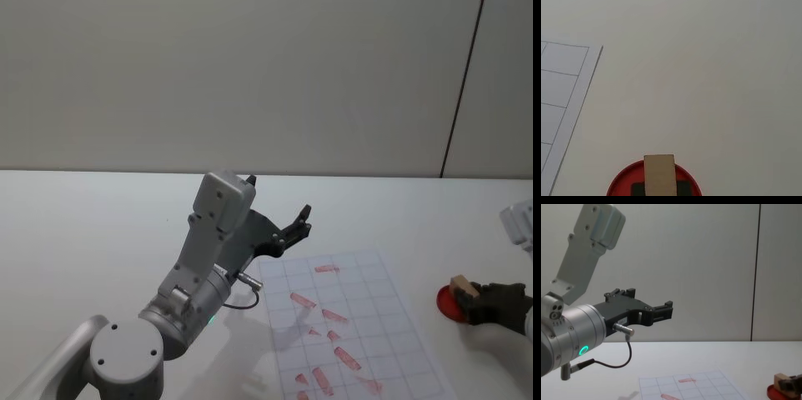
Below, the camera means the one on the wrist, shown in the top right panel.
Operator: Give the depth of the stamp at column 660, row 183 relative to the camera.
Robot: I'd estimate 165 mm.
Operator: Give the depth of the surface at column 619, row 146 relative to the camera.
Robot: I'd estimate 219 mm.
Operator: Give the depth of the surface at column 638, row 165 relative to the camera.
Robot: I'd estimate 205 mm.
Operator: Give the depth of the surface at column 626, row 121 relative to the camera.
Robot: I'd estimate 232 mm.
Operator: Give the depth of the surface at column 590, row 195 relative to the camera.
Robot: I'd estimate 195 mm.
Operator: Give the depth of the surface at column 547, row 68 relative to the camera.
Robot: I'd estimate 251 mm.
